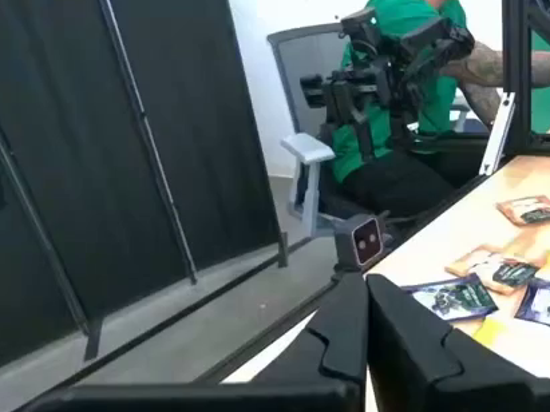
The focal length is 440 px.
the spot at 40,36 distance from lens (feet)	5
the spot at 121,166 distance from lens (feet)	6
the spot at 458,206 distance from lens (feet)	2
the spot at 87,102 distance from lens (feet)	5
